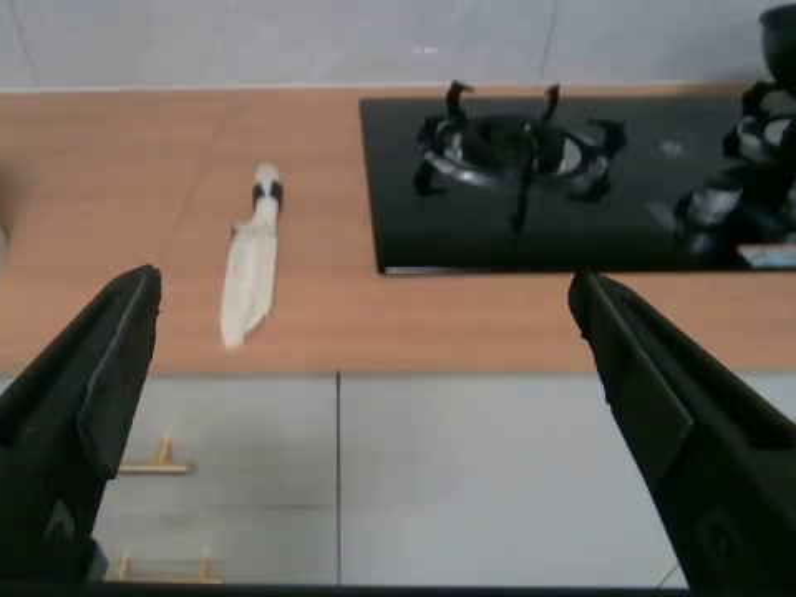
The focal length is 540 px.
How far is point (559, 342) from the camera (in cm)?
44.4
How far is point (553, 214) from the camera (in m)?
0.580
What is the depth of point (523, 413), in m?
0.501
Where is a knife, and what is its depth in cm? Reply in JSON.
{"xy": [249, 264], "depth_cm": 48.7}
